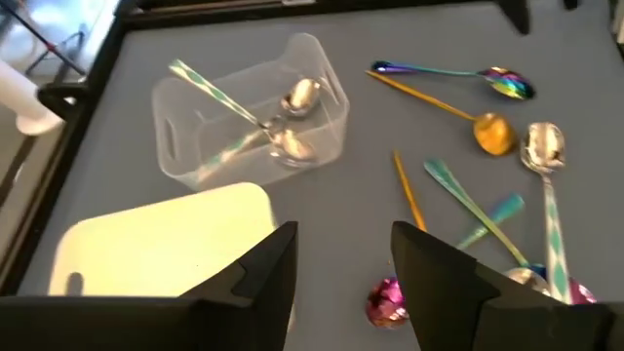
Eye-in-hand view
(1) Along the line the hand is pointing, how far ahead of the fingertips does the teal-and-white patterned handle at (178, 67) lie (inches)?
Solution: About 11.5 in along the axis.
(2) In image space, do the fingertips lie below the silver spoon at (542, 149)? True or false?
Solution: True.
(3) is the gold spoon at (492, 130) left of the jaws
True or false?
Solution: False.
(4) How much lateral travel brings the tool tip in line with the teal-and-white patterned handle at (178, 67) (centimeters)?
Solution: Close to 17.0 cm to the left.
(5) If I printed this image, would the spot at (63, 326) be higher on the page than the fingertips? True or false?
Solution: False.
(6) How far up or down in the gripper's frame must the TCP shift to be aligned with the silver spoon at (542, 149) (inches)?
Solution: Shift 1.2 in down.
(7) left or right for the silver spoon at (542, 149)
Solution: Looks like right.
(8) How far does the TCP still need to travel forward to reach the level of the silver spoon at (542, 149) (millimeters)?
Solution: Roughly 230 mm.
